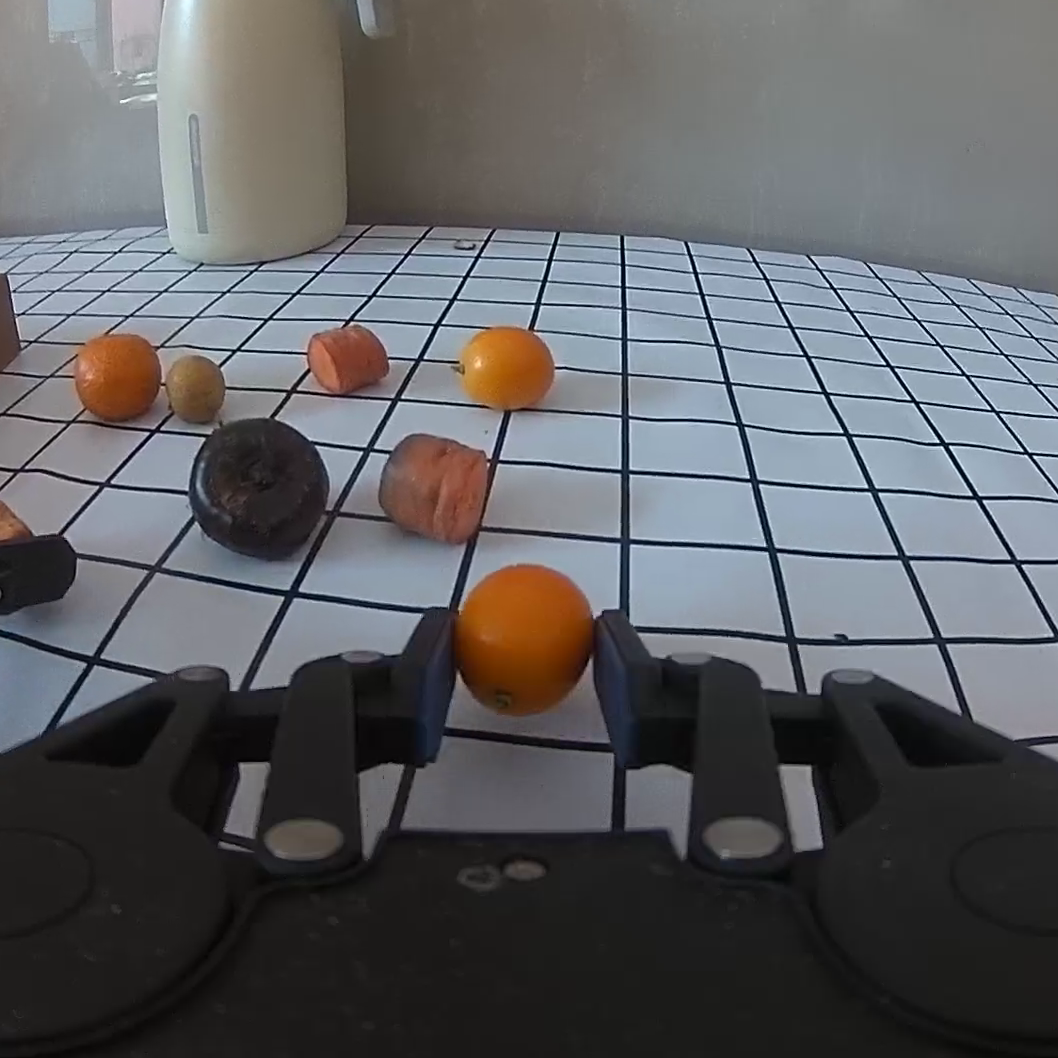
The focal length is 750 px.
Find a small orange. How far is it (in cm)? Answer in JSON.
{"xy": [524, 630], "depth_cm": 13.1}
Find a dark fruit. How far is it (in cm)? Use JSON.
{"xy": [257, 481], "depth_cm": 20.9}
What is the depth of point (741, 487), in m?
0.256
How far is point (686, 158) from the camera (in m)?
0.516
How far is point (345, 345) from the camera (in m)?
0.295
